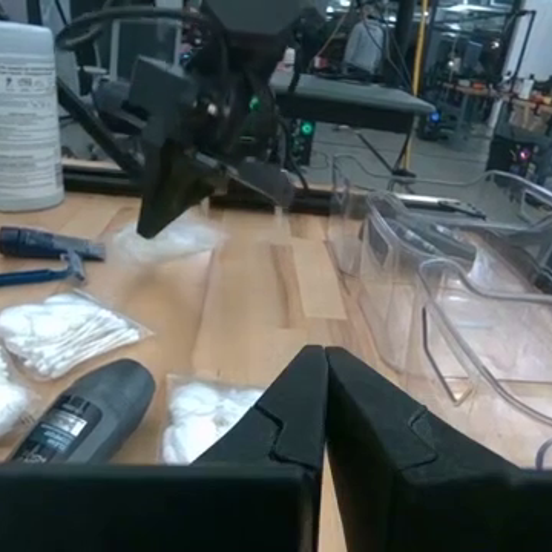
fingers to the grey oval case located at x=82, y=414 forward along the gripper's pointing direction (cm) = 12
the grey oval case located at x=82, y=414 alignment move from the tool axis (cm; count left and down as positive) = 12, 10
